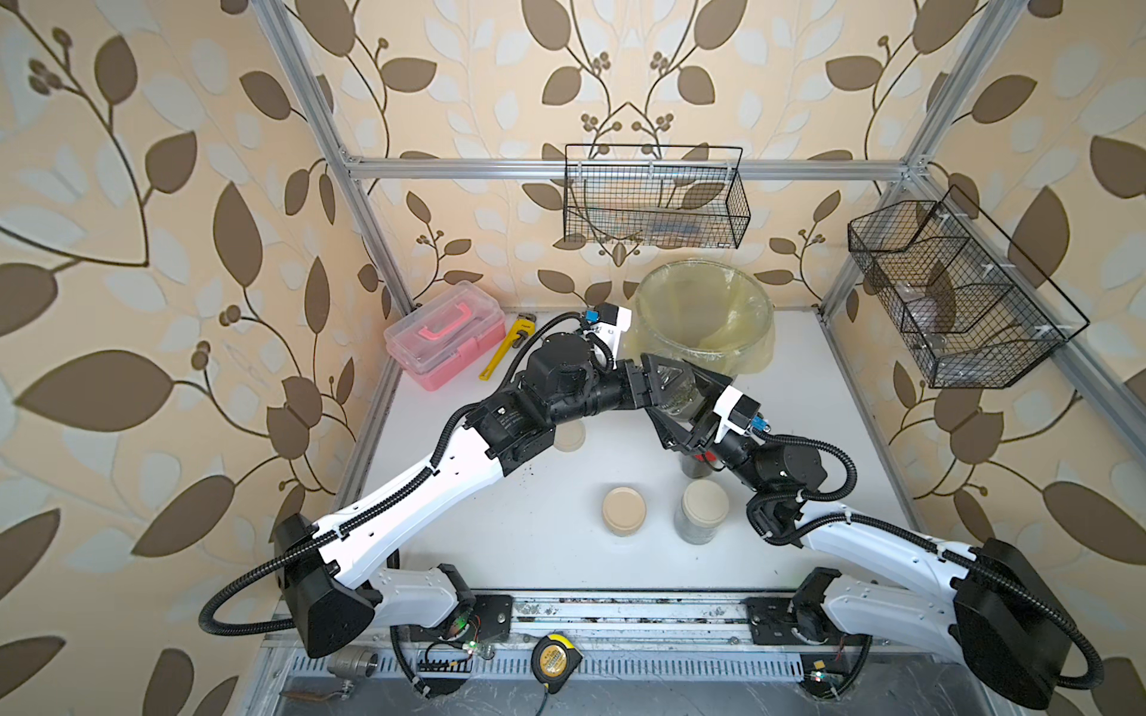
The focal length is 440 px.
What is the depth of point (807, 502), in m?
0.589
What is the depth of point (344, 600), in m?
0.395
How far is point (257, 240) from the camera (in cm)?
72.6
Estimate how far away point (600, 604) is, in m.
0.784
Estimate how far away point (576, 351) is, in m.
0.494
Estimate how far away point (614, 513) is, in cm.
80.6
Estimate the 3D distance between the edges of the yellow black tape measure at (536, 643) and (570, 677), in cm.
7.2
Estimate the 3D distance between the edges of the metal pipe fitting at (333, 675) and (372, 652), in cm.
6.3
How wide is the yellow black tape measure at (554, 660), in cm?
7.2
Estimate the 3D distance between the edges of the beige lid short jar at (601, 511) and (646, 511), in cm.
8.2
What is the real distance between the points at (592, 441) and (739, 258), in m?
0.602
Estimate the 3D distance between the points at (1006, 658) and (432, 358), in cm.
99.8
